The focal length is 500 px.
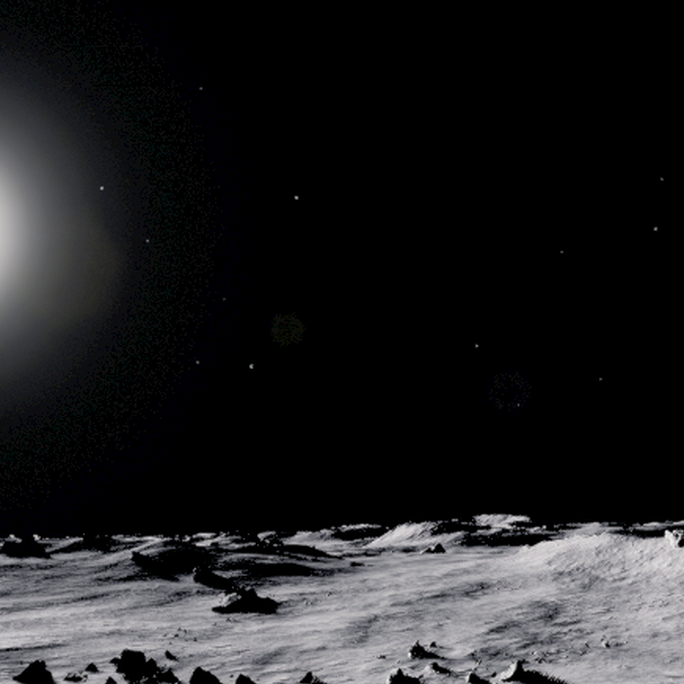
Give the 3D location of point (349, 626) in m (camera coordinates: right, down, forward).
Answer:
(1.00, 27.80, 47.55)

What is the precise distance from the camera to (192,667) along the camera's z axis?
34805 millimetres

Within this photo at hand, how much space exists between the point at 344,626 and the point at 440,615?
1020 centimetres

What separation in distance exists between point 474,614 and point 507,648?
16.6 metres

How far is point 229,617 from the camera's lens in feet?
197

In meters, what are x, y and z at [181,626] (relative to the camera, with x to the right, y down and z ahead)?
(-16.46, 30.27, 53.28)

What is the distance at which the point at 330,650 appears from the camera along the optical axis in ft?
124

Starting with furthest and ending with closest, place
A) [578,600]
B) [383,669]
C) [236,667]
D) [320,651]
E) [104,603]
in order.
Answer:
[104,603] → [578,600] → [320,651] → [236,667] → [383,669]

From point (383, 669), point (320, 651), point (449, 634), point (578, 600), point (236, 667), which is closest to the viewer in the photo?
point (383, 669)

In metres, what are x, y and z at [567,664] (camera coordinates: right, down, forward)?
(14.01, 20.05, 29.11)

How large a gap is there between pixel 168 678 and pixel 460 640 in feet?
69.8

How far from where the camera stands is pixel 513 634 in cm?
3888

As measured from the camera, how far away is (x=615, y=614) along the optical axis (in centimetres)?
4380

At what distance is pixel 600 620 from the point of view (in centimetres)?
4180

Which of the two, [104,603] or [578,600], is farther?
[104,603]

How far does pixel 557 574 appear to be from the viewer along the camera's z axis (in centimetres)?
7445

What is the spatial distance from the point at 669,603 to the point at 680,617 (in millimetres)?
6559

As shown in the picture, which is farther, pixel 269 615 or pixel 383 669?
pixel 269 615

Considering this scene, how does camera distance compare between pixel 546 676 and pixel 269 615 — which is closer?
pixel 546 676

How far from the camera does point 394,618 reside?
5020 centimetres

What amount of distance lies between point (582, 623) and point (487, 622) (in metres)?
8.44

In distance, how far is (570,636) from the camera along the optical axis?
121ft

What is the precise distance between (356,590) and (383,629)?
115ft
